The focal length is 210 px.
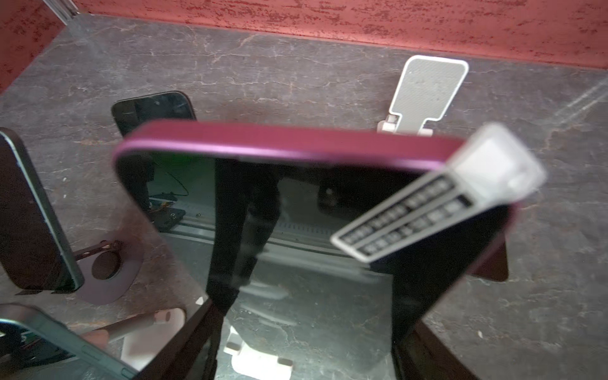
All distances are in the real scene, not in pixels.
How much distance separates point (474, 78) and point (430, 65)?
233 millimetres

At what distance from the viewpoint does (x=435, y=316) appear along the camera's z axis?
247mm

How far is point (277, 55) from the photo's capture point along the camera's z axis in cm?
42.5

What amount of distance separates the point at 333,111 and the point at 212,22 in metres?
0.367

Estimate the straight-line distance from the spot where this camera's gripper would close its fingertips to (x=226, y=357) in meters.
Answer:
0.210

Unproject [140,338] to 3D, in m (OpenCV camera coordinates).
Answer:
(-0.184, 0.166, 0.246)

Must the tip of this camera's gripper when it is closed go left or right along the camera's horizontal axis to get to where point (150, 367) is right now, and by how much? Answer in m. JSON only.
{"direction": "left", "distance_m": 0.041}

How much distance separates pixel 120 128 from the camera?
20.7 cm

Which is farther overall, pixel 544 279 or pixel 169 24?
pixel 169 24

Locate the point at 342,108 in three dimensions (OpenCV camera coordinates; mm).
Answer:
(72, -122, 368)

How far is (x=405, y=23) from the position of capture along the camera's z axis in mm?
409

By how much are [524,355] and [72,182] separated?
2.054ft

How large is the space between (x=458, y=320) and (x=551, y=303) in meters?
0.111

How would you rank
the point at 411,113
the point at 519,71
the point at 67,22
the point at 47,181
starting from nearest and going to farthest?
1. the point at 411,113
2. the point at 47,181
3. the point at 519,71
4. the point at 67,22

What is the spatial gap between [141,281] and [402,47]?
0.592 m

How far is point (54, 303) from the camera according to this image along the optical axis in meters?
0.263

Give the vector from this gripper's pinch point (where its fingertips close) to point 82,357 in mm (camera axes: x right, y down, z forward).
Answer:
(-131, 48, 35)

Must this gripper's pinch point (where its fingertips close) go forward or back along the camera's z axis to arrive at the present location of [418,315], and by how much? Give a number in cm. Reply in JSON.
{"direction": "back", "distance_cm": 3.7}

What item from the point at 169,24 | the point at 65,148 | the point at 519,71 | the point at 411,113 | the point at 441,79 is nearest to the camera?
the point at 441,79

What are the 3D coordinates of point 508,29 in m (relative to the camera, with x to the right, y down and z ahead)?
(0.377, -0.261, 0.385)

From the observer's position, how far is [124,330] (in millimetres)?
195

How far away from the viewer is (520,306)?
0.813 feet

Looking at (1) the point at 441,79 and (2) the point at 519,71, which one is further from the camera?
(2) the point at 519,71

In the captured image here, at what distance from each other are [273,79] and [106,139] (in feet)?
0.980

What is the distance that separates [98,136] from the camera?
0.361 metres

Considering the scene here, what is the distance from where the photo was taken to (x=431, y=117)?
27.5cm
